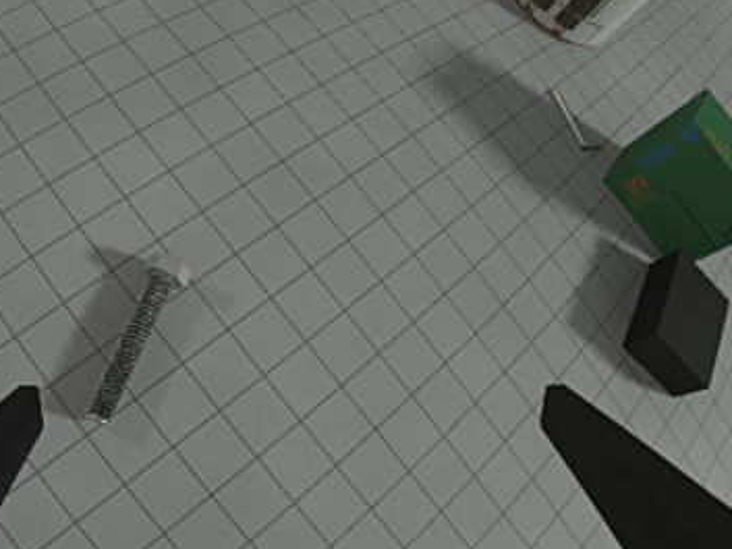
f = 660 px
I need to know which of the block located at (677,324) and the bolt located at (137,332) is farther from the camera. block
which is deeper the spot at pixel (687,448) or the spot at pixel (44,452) spot at pixel (687,448)
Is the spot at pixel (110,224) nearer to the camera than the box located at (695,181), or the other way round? spot at pixel (110,224)
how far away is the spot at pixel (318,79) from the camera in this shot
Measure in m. 0.259
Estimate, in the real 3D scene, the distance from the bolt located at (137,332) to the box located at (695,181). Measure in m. 0.241
